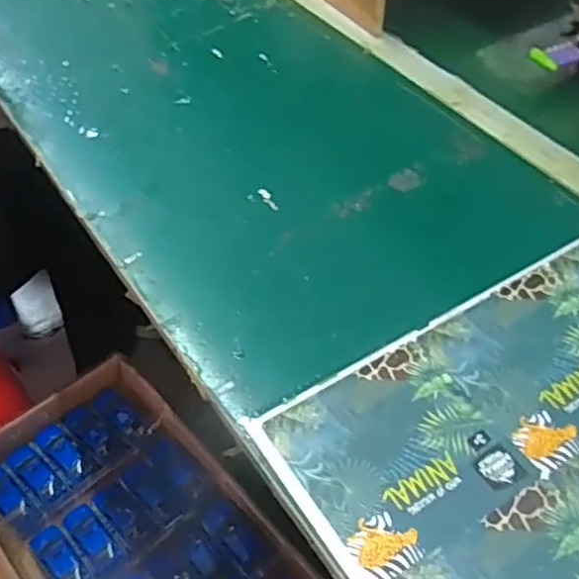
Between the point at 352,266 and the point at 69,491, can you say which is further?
the point at 69,491

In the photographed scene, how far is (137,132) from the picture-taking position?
0.713 meters

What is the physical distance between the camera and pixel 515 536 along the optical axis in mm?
415

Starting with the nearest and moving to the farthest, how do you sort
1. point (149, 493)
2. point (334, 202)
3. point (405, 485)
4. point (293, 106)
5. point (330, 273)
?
point (405, 485)
point (330, 273)
point (334, 202)
point (293, 106)
point (149, 493)

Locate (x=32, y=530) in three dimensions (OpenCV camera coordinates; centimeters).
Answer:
(-39.9, 37.2, 92.8)

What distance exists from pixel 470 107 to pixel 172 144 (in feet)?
1.077

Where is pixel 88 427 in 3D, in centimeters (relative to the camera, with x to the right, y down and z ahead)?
(-34.3, 23.4, 104.4)

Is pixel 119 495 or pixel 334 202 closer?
pixel 334 202

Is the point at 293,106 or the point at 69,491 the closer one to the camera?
the point at 293,106

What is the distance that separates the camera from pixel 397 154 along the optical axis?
67.3cm

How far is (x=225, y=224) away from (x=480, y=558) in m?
0.365

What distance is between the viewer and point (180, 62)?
796 millimetres

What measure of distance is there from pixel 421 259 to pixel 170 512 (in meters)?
0.572

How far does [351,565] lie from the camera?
400 mm

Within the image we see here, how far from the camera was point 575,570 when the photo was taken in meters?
0.401

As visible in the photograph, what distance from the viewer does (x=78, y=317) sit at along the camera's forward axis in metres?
1.237

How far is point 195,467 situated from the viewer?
943mm

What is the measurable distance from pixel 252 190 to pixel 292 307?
15.5cm

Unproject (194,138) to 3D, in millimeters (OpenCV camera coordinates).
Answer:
(-105, -162, 708)

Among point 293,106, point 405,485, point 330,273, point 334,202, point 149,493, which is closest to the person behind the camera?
point 405,485

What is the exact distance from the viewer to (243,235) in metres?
0.603

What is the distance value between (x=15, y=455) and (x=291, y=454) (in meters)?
0.737

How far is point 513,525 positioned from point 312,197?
1.149ft
